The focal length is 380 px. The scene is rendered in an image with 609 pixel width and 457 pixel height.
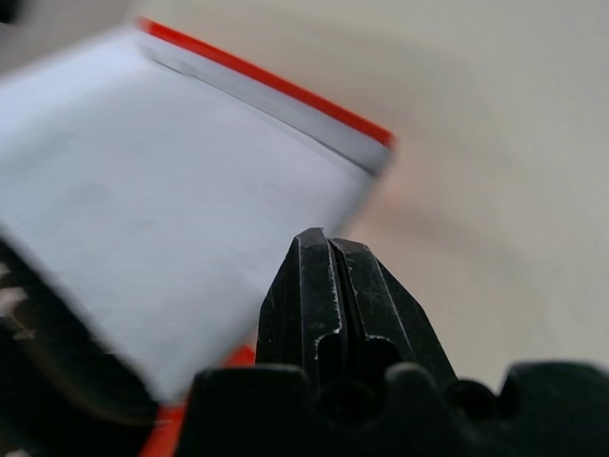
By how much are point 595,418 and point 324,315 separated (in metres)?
0.040

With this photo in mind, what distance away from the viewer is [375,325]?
6.5cm

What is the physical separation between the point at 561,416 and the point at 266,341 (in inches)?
1.76

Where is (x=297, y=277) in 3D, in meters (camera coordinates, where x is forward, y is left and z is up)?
(0.072, 0.000, -0.009)

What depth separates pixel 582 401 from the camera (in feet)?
0.177

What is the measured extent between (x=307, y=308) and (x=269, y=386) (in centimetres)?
1.5

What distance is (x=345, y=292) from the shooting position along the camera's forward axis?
7.2 cm

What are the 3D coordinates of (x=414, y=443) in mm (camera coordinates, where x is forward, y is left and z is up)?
(49, -15, -28)

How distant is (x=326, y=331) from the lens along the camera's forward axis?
62 mm

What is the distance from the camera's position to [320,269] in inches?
2.92

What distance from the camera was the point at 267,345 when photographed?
0.209ft

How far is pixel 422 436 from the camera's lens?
0.050 m

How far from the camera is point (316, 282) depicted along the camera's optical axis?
7.1 centimetres

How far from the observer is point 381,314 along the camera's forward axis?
6.7 cm

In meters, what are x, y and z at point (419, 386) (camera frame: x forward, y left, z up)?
(0.059, -0.019, -0.025)

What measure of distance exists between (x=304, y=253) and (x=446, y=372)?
3.4 centimetres

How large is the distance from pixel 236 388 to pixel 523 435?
0.040 meters
